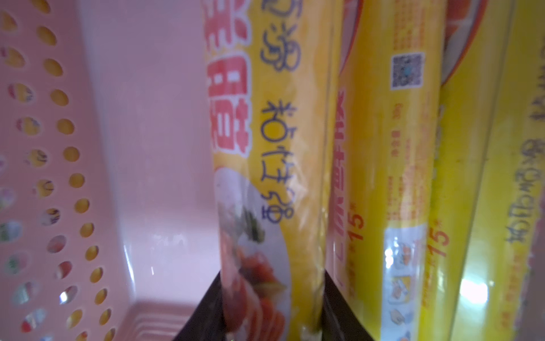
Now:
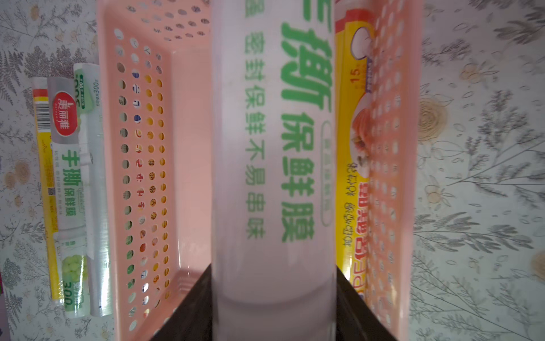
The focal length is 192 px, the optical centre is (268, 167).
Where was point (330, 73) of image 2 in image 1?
moved
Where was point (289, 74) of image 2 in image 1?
moved
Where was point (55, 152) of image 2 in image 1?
out of view
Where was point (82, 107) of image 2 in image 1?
out of view
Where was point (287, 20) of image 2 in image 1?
out of view
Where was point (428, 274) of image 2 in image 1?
out of view
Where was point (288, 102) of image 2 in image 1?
moved
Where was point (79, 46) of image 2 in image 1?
out of view
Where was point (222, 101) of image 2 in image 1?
moved
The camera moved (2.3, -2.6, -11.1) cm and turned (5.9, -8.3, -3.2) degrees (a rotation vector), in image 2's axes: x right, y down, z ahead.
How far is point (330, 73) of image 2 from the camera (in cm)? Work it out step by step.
Same point in image 1: it moved, so can't triangulate
Estimated depth ≈ 6.8 cm
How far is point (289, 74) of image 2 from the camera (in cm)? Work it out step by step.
Same point in image 1: it moved, so can't triangulate
Estimated depth ≈ 6.0 cm
